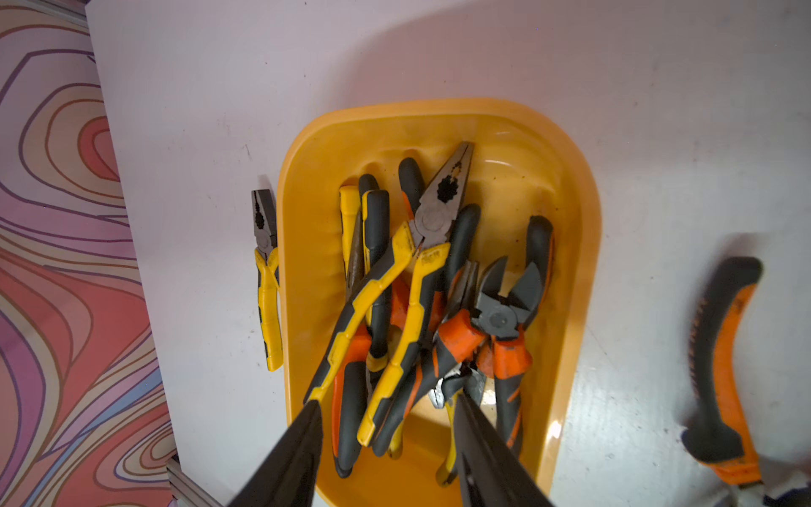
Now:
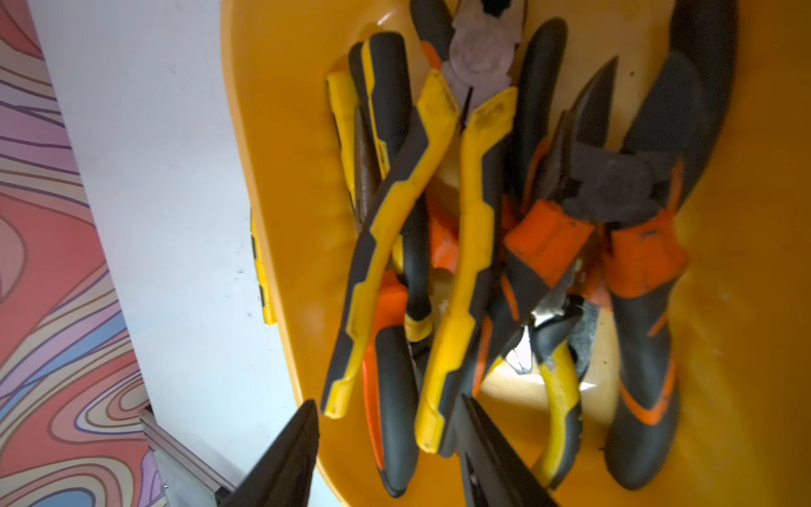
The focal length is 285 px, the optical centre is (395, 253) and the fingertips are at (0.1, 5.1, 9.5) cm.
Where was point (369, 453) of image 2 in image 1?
[330, 444]
